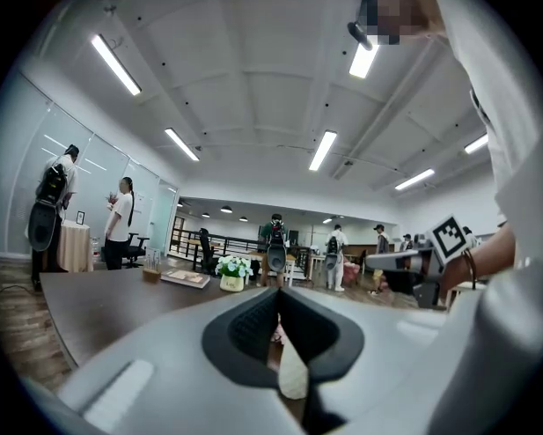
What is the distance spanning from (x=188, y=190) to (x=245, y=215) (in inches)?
88.05

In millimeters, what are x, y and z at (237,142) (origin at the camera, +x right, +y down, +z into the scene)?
(-1006, -2204, 3535)

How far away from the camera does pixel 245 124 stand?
9.486ft

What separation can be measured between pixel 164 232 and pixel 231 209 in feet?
8.23

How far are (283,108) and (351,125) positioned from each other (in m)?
1.51

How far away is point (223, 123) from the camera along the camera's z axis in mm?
2866

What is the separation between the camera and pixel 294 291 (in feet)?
0.31

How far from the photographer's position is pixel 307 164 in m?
3.95

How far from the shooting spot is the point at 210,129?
3.06m

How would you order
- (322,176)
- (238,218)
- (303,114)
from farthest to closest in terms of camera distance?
(238,218)
(322,176)
(303,114)

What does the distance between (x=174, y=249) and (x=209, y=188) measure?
269.8 cm

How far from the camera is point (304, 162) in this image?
388.7cm

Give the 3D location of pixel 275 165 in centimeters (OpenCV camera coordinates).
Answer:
(13.8, -166.6, 412.6)

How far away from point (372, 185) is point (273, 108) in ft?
13.59

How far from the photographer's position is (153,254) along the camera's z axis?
601mm

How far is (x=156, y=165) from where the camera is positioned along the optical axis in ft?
9.41

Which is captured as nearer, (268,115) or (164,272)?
(164,272)

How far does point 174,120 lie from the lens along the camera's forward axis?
7.857 ft

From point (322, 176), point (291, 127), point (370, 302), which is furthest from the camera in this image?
point (322, 176)

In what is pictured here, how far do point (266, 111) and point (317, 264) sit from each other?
4.94 metres

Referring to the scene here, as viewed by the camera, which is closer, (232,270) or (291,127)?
(232,270)

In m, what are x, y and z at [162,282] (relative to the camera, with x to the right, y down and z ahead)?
(-0.542, 0.317, 0.511)

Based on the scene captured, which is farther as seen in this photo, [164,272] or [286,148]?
[286,148]
